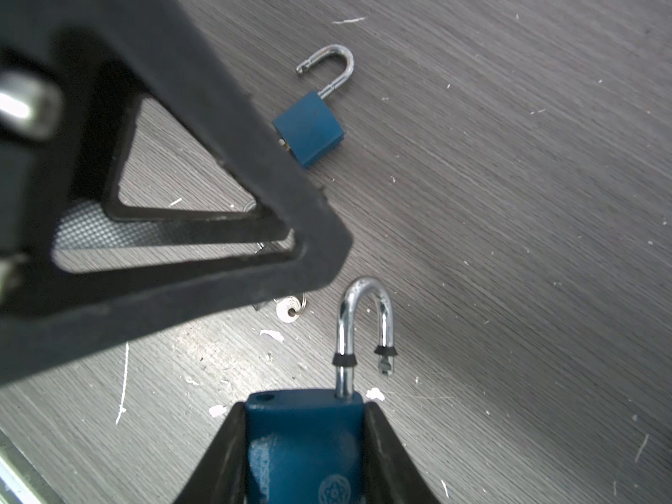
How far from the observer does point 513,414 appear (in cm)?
18.6

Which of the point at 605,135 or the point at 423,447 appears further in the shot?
the point at 605,135

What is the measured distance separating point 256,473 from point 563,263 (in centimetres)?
20.8

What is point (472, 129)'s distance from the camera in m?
0.202

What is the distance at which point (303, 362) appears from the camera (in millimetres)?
186

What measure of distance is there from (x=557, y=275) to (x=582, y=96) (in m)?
0.112

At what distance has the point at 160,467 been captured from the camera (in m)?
0.179

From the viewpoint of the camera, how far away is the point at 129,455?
179 millimetres

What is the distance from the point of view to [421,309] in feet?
0.622

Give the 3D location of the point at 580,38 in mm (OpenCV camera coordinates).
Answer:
(159, -132, 209)

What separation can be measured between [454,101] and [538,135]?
5.7 cm

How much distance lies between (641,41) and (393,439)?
283 mm

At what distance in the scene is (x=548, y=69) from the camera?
20.7 cm

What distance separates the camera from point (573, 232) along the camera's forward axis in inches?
7.75

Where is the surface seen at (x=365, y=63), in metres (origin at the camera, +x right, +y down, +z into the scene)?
(0.019, -0.125, 0.205)

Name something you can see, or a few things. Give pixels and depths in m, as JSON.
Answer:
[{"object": "held blue padlock", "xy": [303, 453], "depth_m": 0.080}]
